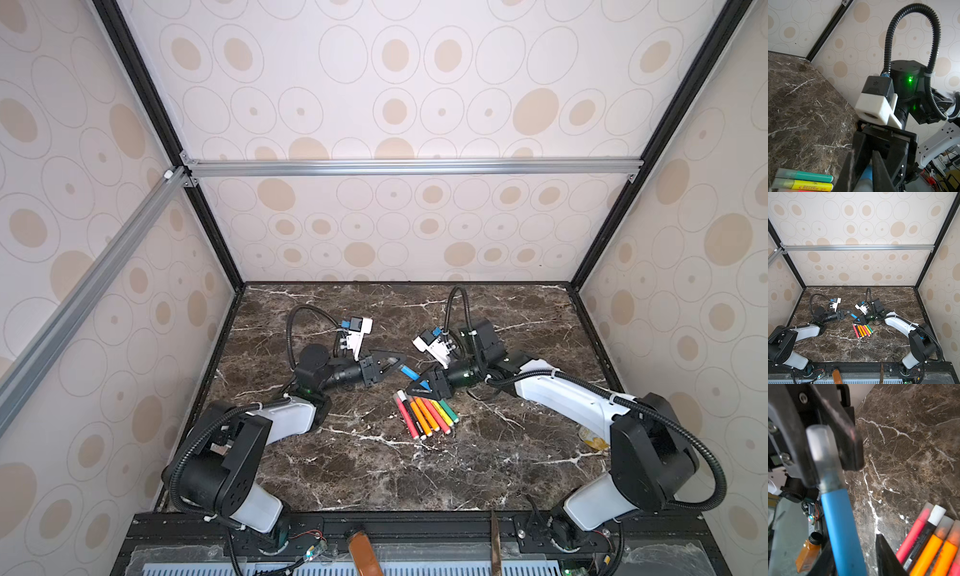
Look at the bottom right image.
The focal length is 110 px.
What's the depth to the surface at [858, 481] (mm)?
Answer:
352 mm
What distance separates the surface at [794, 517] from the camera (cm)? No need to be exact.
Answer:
54 cm
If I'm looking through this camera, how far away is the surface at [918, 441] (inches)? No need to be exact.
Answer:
11 in
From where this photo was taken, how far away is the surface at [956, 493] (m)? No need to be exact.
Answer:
0.20 m
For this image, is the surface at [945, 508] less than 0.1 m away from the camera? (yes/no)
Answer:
No
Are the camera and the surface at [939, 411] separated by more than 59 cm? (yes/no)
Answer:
No
